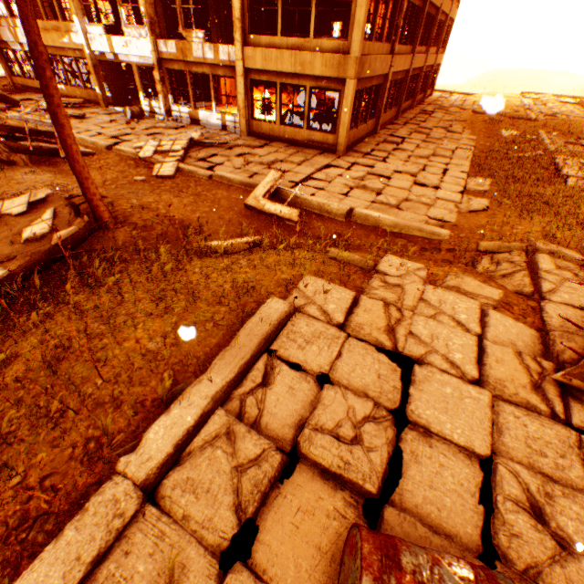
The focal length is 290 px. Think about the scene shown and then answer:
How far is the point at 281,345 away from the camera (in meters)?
3.62

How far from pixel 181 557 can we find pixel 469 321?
4.15 m

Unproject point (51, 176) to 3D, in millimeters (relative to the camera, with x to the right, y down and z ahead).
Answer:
(-7154, -3434, 8688)

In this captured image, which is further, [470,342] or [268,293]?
[268,293]

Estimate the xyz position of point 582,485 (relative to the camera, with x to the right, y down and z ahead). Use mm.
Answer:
(2615, 1744, 2627)

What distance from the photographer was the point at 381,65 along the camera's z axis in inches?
509

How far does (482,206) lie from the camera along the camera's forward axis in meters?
8.95

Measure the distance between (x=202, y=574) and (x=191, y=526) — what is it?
297mm

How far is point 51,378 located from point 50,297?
2140 mm

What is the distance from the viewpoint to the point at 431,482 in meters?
2.59

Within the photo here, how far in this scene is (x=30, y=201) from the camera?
6.34 m

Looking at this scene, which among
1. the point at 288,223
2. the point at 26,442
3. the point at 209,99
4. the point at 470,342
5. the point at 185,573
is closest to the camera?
the point at 185,573

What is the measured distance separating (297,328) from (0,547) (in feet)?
10.5

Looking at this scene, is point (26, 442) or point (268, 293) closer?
point (26, 442)

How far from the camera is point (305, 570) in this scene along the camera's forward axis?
6.91ft

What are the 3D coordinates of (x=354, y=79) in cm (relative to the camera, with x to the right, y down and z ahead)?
(231, -785, 1080)

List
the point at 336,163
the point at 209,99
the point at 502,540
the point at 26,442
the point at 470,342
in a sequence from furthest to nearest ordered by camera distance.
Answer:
the point at 209,99, the point at 336,163, the point at 470,342, the point at 26,442, the point at 502,540

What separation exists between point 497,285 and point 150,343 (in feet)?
18.8

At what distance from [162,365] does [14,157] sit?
1027 centimetres

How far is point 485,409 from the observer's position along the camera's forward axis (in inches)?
122

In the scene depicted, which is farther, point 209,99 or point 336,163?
point 209,99

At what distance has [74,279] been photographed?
4863mm

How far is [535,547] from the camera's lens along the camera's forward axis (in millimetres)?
2217
